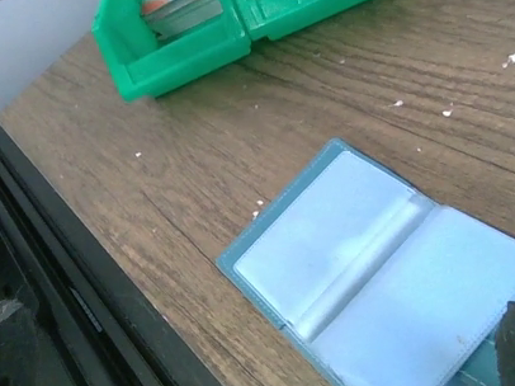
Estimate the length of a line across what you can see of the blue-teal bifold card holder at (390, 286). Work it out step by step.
True size ≈ 9.9 cm
Opposite edges: (333, 384), (463, 214)
Size in the image = sqrt((463 - 333)^2 + (384 - 214)^2) = 214 px
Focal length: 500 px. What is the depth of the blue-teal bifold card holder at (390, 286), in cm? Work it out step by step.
Depth = focal length * true size / size in the image = 500 * 9.9 / 214 = 23.1 cm
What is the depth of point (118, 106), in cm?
47.5
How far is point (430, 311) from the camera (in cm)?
21.0
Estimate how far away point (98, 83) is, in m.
0.52
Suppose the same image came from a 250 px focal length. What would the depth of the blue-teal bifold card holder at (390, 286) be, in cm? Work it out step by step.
Depth = focal length * true size / size in the image = 250 * 9.9 / 214 = 11.6 cm
